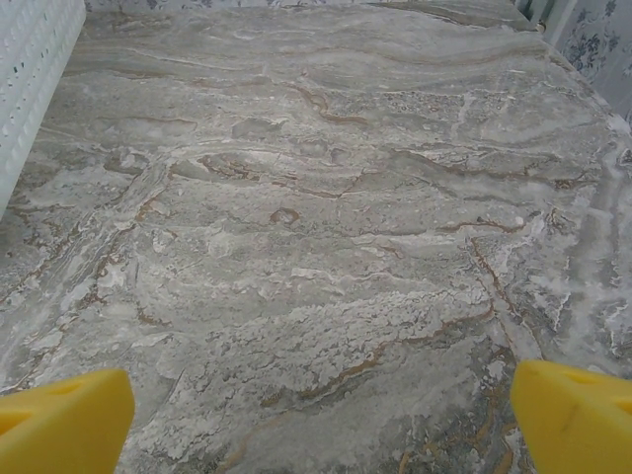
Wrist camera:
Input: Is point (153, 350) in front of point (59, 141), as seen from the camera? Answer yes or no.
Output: yes
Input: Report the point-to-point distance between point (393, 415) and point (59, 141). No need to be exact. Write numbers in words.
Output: two hundred forty-seven millimetres
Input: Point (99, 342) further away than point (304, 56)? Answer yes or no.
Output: no
